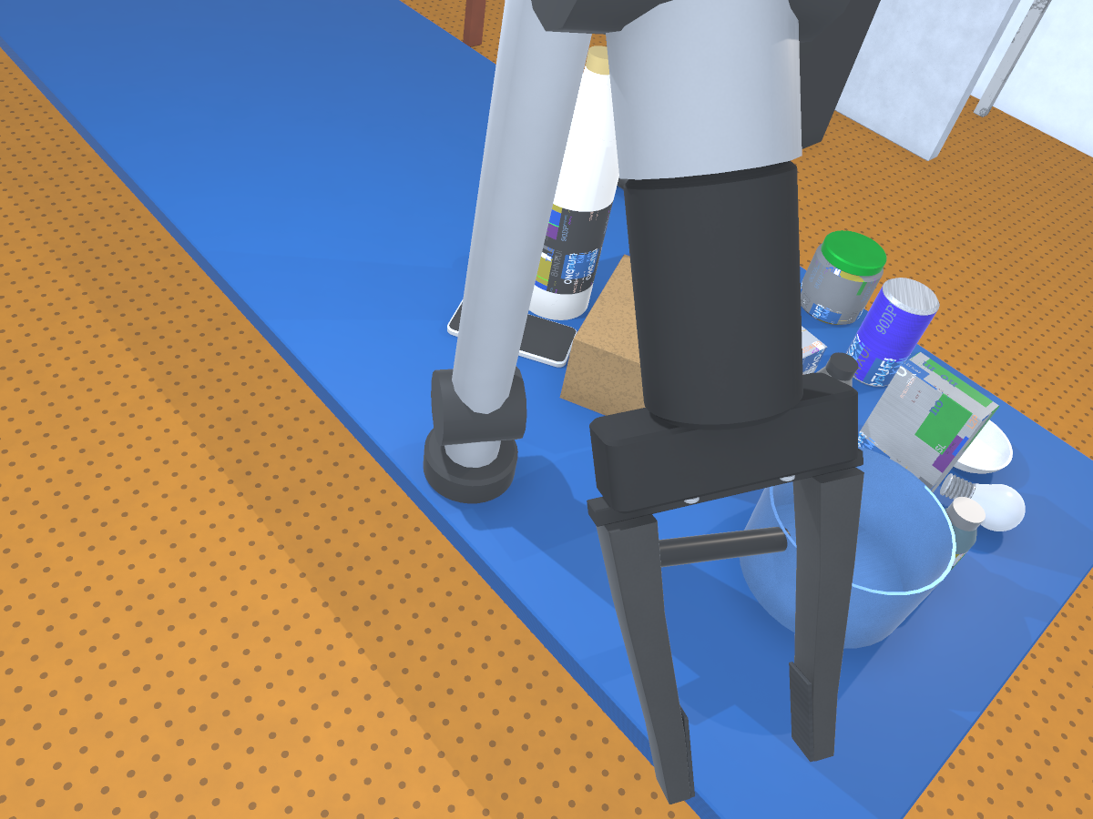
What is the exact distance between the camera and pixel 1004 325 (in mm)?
2255

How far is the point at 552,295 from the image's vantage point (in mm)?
1003

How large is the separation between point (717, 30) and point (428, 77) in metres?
1.313

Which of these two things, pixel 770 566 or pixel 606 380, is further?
pixel 606 380

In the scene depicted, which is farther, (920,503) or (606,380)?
(606,380)

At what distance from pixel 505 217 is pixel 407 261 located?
513 millimetres

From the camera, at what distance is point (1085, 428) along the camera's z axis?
2.006 metres

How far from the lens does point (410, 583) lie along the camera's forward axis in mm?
1438

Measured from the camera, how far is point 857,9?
8.065ft

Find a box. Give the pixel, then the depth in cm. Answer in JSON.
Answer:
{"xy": [925, 419], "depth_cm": 80.4}

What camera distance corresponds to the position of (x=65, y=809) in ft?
3.682

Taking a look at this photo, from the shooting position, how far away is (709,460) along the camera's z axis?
0.267 m

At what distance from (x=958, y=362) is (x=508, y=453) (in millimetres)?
1679

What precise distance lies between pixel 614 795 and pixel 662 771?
1.034 metres

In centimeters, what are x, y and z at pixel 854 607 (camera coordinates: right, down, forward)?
(26.2, 16.8, 71.7)

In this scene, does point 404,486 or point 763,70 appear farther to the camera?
point 404,486

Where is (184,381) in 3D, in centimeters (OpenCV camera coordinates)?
(-71.8, -5.5, 167.5)

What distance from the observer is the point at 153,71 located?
1295mm

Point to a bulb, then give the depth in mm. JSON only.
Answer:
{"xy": [993, 500], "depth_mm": 870}
